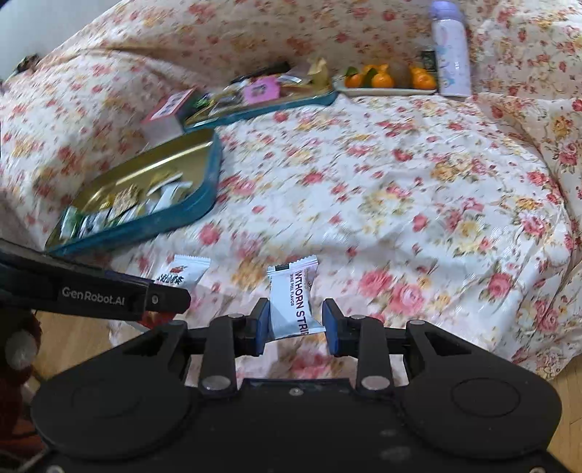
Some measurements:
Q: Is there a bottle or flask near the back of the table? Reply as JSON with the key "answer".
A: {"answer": "yes"}
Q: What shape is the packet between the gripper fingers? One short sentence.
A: It is roughly rectangular.
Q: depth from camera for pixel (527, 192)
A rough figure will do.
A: Pixel (527, 192) is at a depth of 20 cm.
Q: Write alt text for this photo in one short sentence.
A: A black gripper holds a small packet above a table covered in flowery fabric, with trays of items and orange fruit behind.
